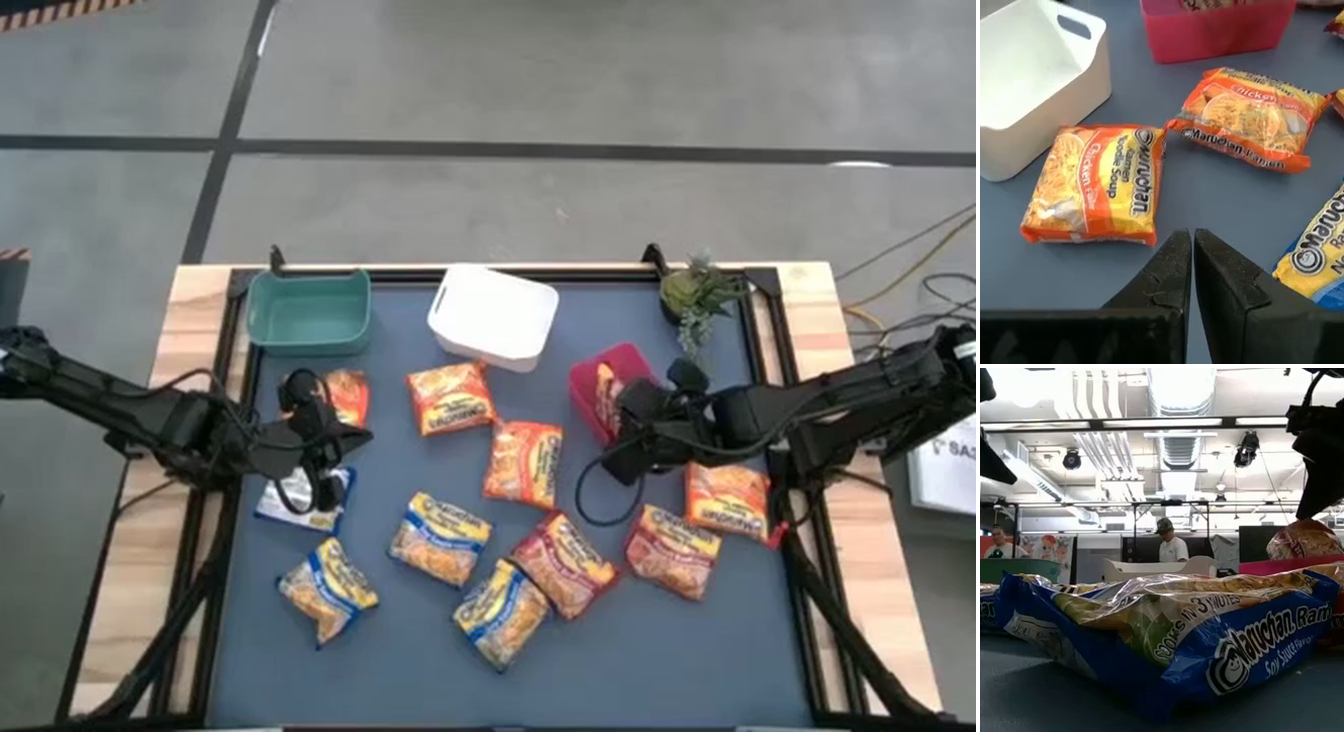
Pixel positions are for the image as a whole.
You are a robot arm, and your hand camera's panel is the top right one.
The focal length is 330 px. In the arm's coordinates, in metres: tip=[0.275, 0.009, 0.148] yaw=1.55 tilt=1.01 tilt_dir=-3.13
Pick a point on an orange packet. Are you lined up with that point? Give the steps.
Orange packet: at (1096, 186)
Spot straight below the gripper: (1186, 343)
Offset right in the picture ≈ -0.069 m
Offset up in the picture ≈ 0.113 m
Picture right, in the arm's axes = (cos(yaw), sin(yaw)) = (cos(1.55), sin(1.55)) = (0.021, 1.000)
Picture up, in the arm's axes = (-sin(yaw), cos(yaw)) = (-1.000, 0.021)
Move = offset right * picture right + offset up * picture up = -0.069 * (0.021, 1.000) + 0.113 * (-1.000, 0.021) = (-0.114, -0.067) m
Target = tip + move = (0.275, 0.009) + (-0.114, -0.067) = (0.161, -0.058) m
Distance to move = sqrt((-0.114)^2 + (-0.067)^2) = 0.132 m
Lined up (within 0.02 m)? 0.132 >= 0.02, so no
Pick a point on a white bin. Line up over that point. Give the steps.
White bin: at (997, 75)
Spot straight below the gripper: (1186, 343)
Offset right in the picture ≈ -0.210 m
Offset up in the picture ≈ 0.285 m
Picture right, in the arm's axes = (cos(yaw), sin(yaw)) = (cos(1.55), sin(1.55)) = (0.021, 1.000)
Picture up, in the arm's axes = (-sin(yaw), cos(yaw)) = (-1.000, 0.021)
Move = offset right * picture right + offset up * picture up = -0.210 * (0.021, 1.000) + 0.285 * (-1.000, 0.021) = (-0.289, -0.204) m
Target = tip + move = (0.275, 0.009) + (-0.289, -0.204) = (-0.014, -0.195) m
Distance to move = sqrt((-0.289)^2 + (-0.204)^2) = 0.354 m
Lined up to begin with (within 0.02 m)? 0.354 >= 0.02, so no
